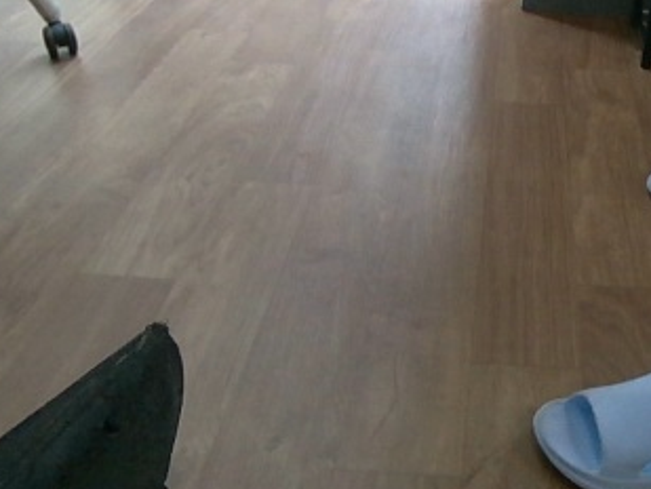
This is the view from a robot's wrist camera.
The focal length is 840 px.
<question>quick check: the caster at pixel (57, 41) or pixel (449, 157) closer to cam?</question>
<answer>Pixel (449, 157).</answer>
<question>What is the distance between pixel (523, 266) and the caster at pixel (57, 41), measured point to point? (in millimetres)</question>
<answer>About 844 millimetres.</answer>
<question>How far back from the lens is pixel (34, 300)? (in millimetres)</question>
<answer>About 923 millimetres.</answer>
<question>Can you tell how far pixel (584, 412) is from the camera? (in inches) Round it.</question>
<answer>About 28 inches.</answer>
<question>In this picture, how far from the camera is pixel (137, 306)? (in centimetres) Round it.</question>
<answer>About 90 centimetres.</answer>
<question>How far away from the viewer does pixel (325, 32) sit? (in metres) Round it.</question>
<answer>About 1.44 metres.</answer>
